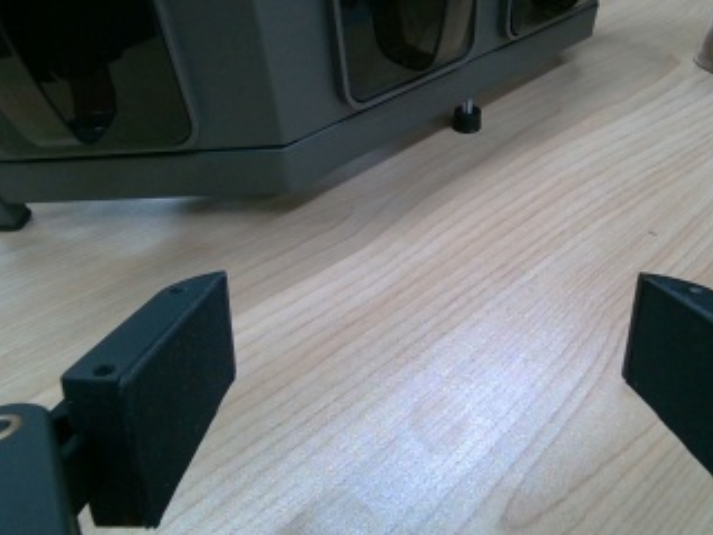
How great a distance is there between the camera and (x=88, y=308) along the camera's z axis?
5.96 inches

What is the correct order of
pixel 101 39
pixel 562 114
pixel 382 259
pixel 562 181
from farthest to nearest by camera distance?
pixel 562 114, pixel 562 181, pixel 382 259, pixel 101 39

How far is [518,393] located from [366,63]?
0.364 feet

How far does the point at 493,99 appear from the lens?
0.245 m

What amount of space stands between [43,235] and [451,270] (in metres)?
0.147

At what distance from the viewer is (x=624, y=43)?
0.975 feet

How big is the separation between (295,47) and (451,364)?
0.329 ft

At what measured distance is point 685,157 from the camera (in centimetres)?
19.7

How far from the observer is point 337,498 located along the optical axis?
0.342 ft

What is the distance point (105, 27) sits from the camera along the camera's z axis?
0.130 metres

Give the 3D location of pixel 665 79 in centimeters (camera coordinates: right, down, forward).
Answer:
(17.1, -10.4, 25.6)

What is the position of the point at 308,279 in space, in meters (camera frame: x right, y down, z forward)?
(-0.015, 0.004, 0.156)

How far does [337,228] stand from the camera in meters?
0.174

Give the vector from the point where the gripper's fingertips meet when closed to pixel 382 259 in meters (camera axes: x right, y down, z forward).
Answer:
(-0.008, -0.010, 0.048)

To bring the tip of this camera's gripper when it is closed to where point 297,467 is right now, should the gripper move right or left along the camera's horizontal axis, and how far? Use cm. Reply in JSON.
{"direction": "left", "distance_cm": 3.0}

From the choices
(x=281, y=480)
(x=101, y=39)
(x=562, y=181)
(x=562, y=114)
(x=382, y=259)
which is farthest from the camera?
(x=562, y=114)

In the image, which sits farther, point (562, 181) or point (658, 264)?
point (562, 181)

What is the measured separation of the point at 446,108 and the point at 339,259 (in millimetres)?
88

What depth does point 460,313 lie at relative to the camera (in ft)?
0.463

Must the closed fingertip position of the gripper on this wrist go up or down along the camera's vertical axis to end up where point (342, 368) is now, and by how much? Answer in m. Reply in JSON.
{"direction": "down", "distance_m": 0.019}

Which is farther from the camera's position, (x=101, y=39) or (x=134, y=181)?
(x=134, y=181)

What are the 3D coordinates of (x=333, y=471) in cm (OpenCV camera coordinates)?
(-0.5, 4.6, 10.9)

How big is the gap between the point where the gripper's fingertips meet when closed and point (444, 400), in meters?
0.027

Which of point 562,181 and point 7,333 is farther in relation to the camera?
point 562,181

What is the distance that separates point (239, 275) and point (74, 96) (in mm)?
68

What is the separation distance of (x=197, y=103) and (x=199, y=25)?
0.022 meters

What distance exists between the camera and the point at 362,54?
15.4 centimetres
